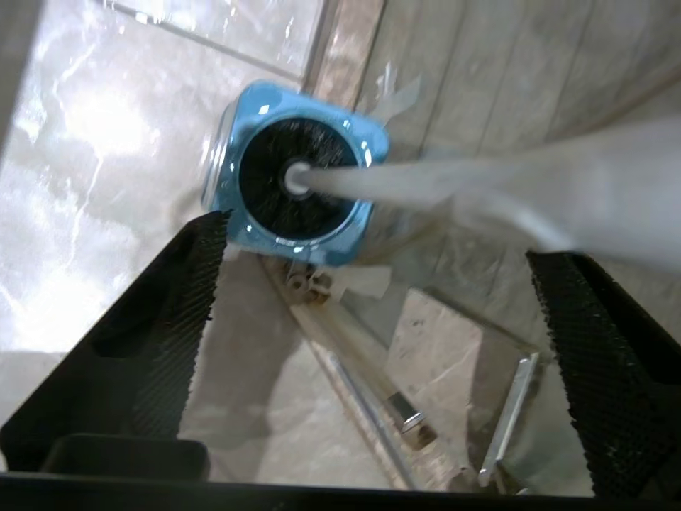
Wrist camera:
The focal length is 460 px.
**Question:** Work out how far the surface at [289, 311] is from the camera's viewpoint.
**Answer:** Somewhere near 46.2 centimeters.

**Question:** Give the 3D distance separating the surface at [281, 138] and the surface at [289, 311].
**Answer:** Best guess: 23.1 centimeters.

**Question:** Is the surface at [306, 219] out past 61 centimeters from the camera?
**Answer:** No.

**Question:** Would you say the surface at [123, 87] is behind the surface at [267, 147], depth-wise, from the camera's view?
**Answer:** Yes.

**Question:** Estimate the distance from the camera to the surface at [53, 321].
**Answer:** Close to 41.3 centimeters.

**Question:** Which is further into the scene, the surface at [38, 345] or the surface at [281, 138]?
**Answer:** The surface at [38, 345] is deeper.

**Question:** Say how far the surface at [53, 321] is from the surface at [38, 345].
**Answer:** Roughly 2.7 centimeters.

